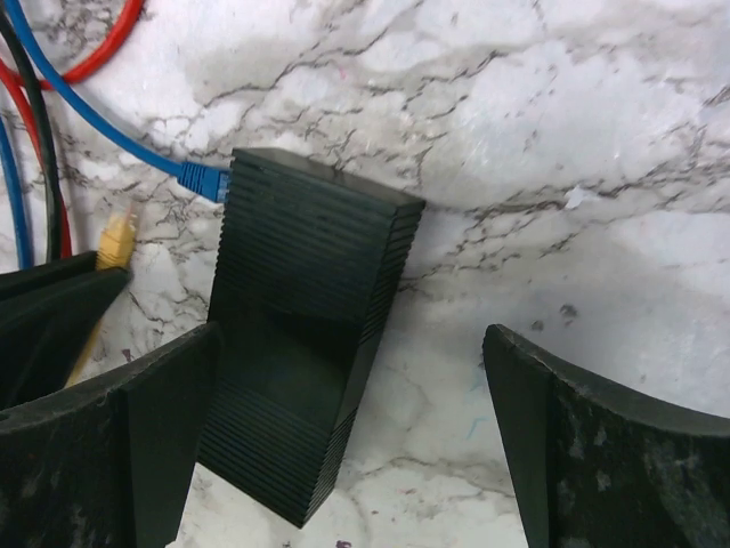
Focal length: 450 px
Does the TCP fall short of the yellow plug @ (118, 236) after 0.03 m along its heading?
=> yep
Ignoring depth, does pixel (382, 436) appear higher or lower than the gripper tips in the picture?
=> lower
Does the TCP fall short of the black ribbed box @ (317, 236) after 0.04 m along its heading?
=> nope
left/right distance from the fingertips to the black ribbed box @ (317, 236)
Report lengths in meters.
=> left: 0.011 m
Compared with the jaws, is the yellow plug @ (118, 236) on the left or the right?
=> left
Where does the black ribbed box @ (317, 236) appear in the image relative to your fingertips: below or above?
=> above
